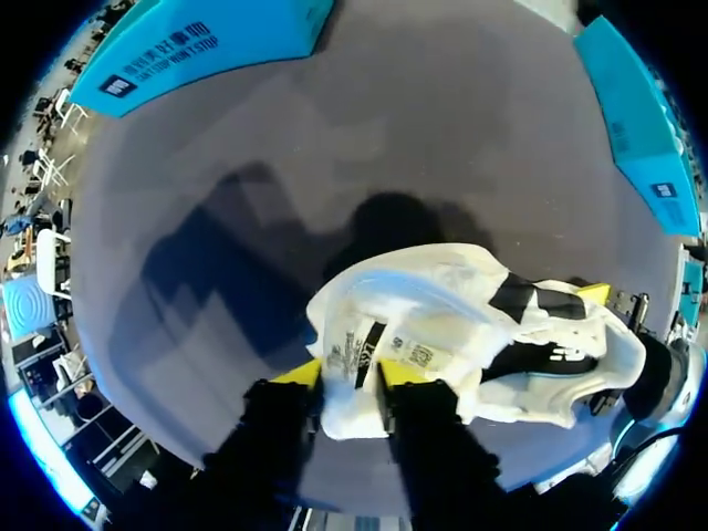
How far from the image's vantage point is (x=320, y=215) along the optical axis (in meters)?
0.18

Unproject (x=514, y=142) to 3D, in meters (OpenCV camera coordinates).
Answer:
(0.152, -0.120, 0.154)

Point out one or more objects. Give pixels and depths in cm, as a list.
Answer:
- tongue (366, 353): 11.2 cm

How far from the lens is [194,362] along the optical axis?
20.7cm

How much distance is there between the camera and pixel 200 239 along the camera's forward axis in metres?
0.19

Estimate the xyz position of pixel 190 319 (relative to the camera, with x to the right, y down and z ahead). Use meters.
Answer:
(-0.168, 0.050, 0.199)

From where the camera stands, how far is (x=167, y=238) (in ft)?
0.62

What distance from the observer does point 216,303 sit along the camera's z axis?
0.19 m

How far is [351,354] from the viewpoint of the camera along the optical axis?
111 millimetres

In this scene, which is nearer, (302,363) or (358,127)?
(358,127)

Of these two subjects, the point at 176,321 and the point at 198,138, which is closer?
the point at 198,138

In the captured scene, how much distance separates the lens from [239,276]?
0.616 feet

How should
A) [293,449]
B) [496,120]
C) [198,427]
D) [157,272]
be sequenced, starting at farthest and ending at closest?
[198,427]
[157,272]
[496,120]
[293,449]

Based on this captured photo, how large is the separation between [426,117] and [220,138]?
18.8cm

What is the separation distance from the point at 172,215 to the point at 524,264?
0.35m

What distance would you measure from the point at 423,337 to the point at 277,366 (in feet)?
0.48

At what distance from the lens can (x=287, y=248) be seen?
0.595 feet

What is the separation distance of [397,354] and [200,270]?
0.19m
